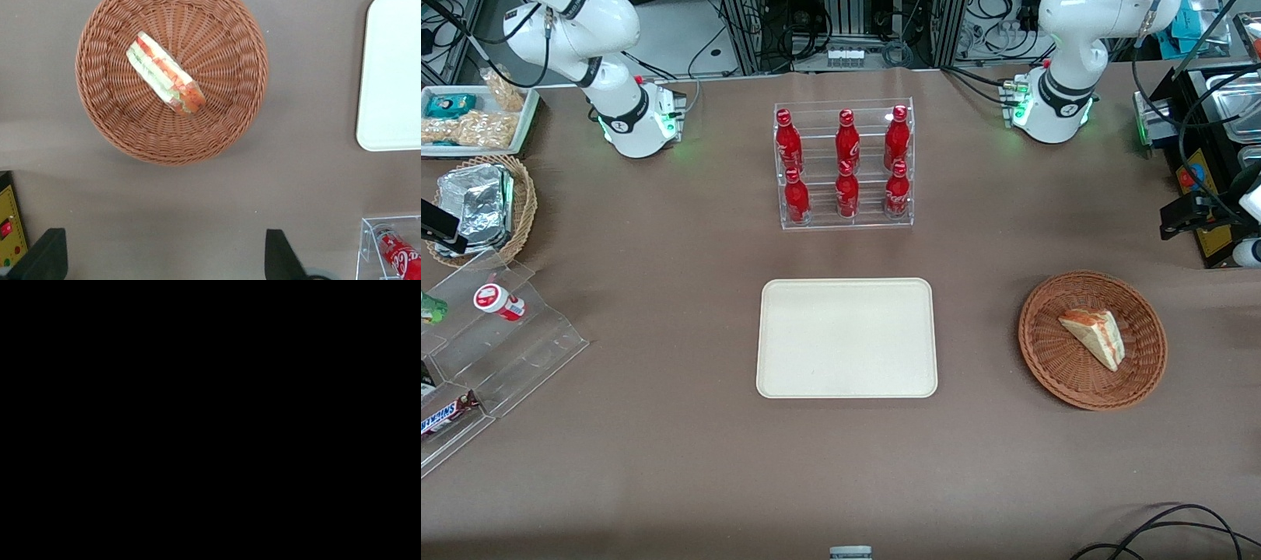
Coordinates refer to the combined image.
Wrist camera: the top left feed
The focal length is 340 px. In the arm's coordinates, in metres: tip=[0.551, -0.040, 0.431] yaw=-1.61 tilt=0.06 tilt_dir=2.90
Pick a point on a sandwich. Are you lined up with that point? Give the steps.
Sandwich: pixel (165, 74)
Where the gripper would land: (186, 112)
Error right in the picture ≈ -0.028 m
Error up in the picture ≈ 0.053 m
Picture right, in the arm's axes = (cos(yaw), sin(yaw)) = (cos(-1.61), sin(-1.61)) = (-0.039, -0.999)
Picture up, in the arm's axes = (-sin(yaw), cos(yaw)) = (0.999, -0.039)
Move = error right × picture right + error up × picture up = -0.028 × (-0.039, -0.999) + 0.053 × (0.999, -0.039) = (0.054, 0.026) m
New position = tip + move = (0.551, -0.040) + (0.054, 0.026) = (0.605, -0.014) m
Length of the move = √(0.054² + 0.026²) = 0.060 m
Lined up (within 0.02 m)? 0.060 ≥ 0.02, so no
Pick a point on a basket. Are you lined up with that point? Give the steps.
Basket: pixel (113, 118)
Where the gripper would land: (186, 112)
Error right in the picture ≈ -0.122 m
Error up in the picture ≈ -0.023 m
Picture right, in the arm's axes = (cos(yaw), sin(yaw)) = (cos(-1.61), sin(-1.61)) = (-0.039, -0.999)
Picture up, in the arm's axes = (-sin(yaw), cos(yaw)) = (0.999, -0.039)
Move = error right × picture right + error up × picture up = -0.122 × (-0.039, -0.999) + (-0.023) × (0.999, -0.039) = (-0.018, 0.123) m
New position = tip + move = (0.551, -0.040) + (-0.018, 0.123) = (0.533, 0.083) m
Length of the move = √((-0.018)² + 0.123²) = 0.124 m
Lined up (within 0.02 m)? 0.124 ≥ 0.02, so no
